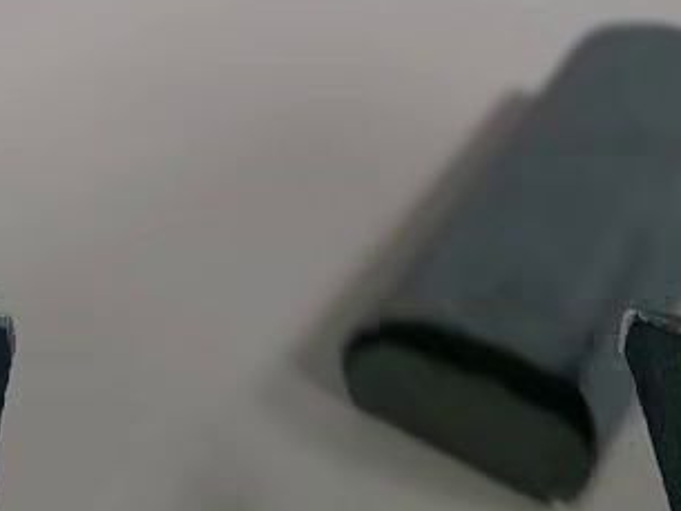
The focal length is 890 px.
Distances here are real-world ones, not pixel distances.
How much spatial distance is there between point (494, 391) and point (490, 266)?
30mm

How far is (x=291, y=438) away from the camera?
0.659ft

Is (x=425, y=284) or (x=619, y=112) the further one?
(x=619, y=112)

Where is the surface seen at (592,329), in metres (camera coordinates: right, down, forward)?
(0.051, 0.015, 0.186)

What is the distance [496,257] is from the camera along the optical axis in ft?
0.659

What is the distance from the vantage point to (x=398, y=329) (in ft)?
0.615

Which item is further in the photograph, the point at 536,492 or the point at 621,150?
the point at 621,150

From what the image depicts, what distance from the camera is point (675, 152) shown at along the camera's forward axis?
233mm

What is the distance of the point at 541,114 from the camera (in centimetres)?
24.7

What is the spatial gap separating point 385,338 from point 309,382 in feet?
0.103

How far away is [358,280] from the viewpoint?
239mm

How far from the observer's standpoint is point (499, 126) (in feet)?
0.958

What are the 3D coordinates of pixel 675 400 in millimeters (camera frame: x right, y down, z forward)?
(34, 15, 93)

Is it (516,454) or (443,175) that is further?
(443,175)

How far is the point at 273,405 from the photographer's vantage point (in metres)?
0.207

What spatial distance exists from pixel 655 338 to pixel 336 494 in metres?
0.108

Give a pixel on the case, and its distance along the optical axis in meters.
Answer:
(563, 253), 0.203 meters

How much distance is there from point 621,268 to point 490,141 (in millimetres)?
93
